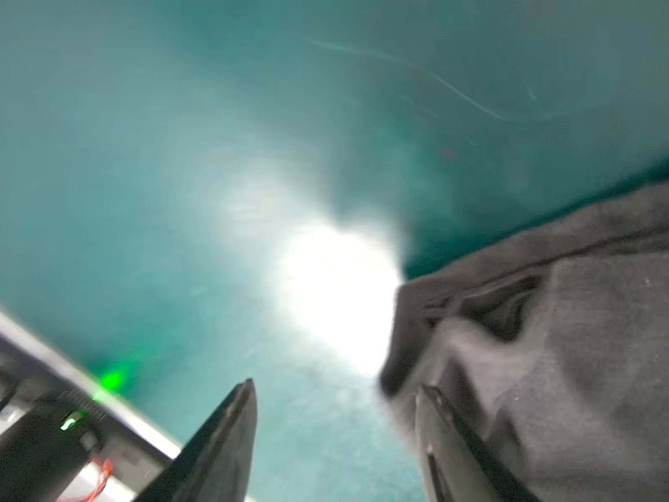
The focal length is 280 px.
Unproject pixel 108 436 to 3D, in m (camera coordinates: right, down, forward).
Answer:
(-0.193, 0.148, 0.246)

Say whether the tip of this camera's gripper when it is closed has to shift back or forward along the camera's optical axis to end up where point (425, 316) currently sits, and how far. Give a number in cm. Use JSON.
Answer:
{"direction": "forward", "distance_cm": 5.0}

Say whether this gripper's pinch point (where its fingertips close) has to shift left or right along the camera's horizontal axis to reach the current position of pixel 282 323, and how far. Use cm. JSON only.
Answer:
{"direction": "left", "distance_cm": 3.3}

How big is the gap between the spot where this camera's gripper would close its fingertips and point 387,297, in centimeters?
6.4

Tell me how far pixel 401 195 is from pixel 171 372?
0.203 metres

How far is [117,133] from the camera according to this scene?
0.145 meters

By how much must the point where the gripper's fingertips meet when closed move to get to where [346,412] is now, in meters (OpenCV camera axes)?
(0.006, 0.051, 0.091)

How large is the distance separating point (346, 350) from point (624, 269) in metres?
0.135

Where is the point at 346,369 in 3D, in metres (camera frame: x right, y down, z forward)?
(0.008, 0.068, 0.173)

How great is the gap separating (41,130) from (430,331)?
0.233 meters

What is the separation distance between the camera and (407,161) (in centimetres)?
12.1

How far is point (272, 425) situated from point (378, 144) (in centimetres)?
19.5

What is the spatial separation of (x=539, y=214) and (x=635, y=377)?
0.292 feet

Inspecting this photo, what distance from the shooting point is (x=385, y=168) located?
4.89 inches

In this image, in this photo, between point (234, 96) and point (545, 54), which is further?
point (234, 96)

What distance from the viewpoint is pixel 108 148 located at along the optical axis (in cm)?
15.0

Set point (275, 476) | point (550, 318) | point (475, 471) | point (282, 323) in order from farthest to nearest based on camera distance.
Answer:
point (275, 476) → point (282, 323) → point (550, 318) → point (475, 471)

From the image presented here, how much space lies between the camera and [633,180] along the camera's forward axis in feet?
0.351

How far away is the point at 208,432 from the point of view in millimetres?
75

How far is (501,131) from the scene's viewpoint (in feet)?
0.360

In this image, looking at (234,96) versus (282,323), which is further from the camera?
(282,323)

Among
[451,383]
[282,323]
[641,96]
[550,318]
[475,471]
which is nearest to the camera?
[475,471]

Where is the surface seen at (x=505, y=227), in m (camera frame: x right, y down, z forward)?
(0.076, -0.010, 0.123)

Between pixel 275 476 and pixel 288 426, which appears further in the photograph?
pixel 275 476

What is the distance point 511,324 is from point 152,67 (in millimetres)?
204

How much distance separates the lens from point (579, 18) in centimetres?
9.2

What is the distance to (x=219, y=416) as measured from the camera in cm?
8.1
